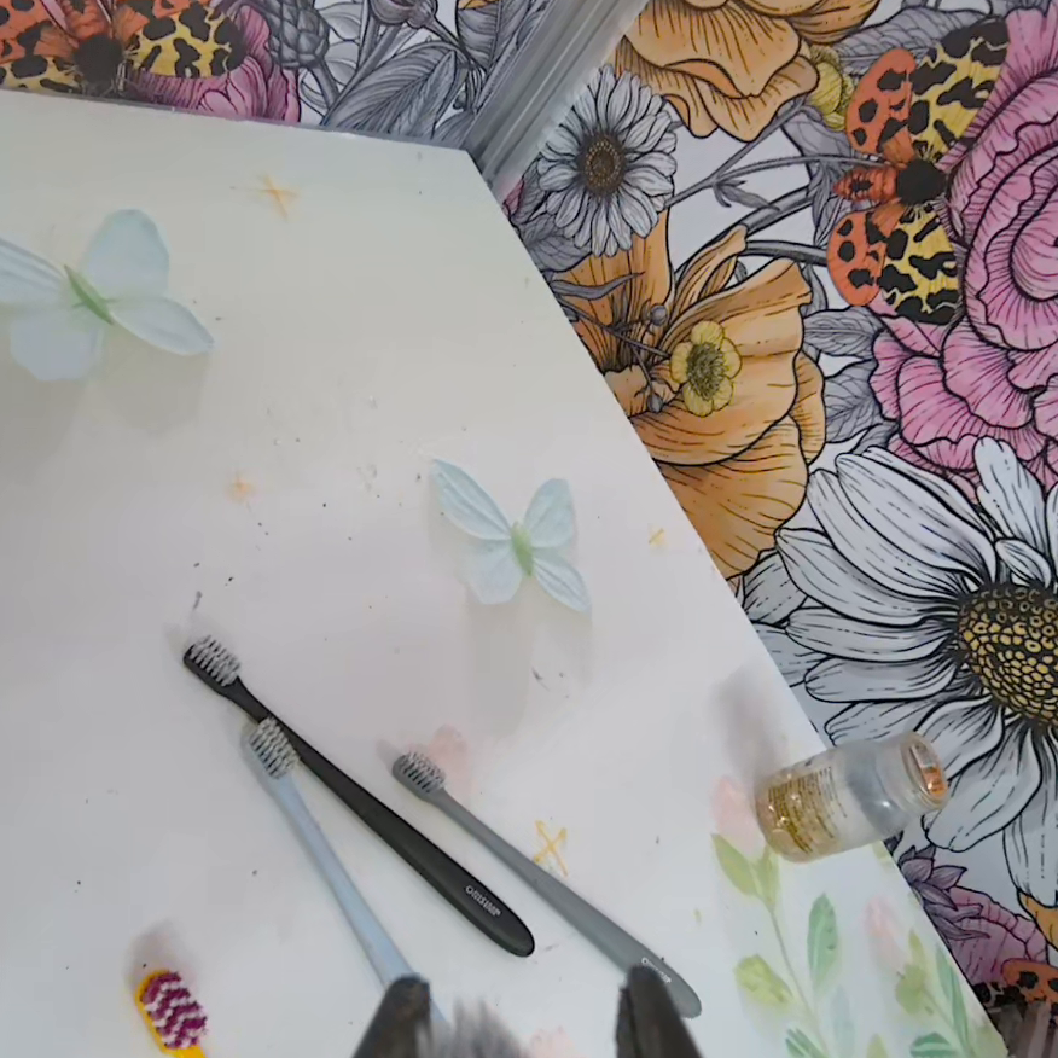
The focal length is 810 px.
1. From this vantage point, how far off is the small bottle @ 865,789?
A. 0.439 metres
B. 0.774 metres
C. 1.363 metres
A. 0.439 metres
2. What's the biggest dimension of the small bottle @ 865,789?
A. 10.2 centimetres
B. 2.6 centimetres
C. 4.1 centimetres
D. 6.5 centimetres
A. 10.2 centimetres
